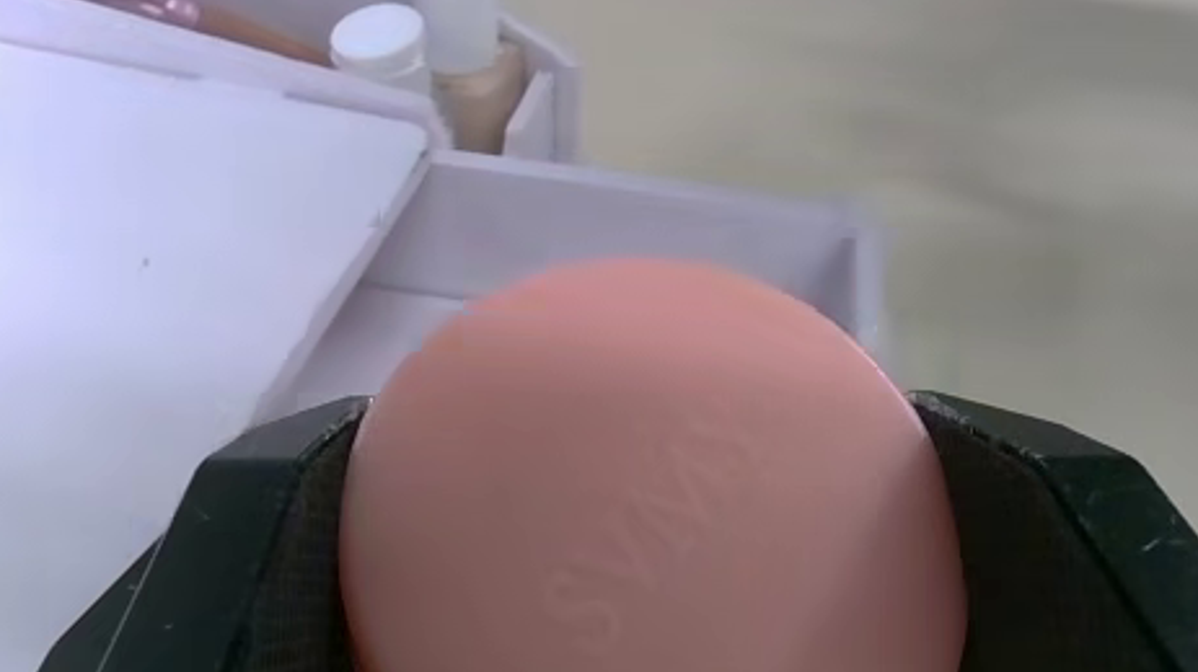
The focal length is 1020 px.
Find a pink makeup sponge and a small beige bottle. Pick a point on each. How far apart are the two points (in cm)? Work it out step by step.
Pink makeup sponge: pixel (653, 556), depth ≈ 7.9 cm
Small beige bottle: pixel (479, 78), depth ≈ 30.1 cm
Offset in the image plane ≈ 9.9 cm
Depth offset = 30.1 - 7.9 = 22.2 cm
Total distance = √(offset in the image plane² + depth offset²) = √(9.9² + 22.2²) = 24.3 cm
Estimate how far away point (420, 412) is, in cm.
8.5
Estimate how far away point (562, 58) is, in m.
0.319
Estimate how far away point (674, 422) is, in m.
0.085
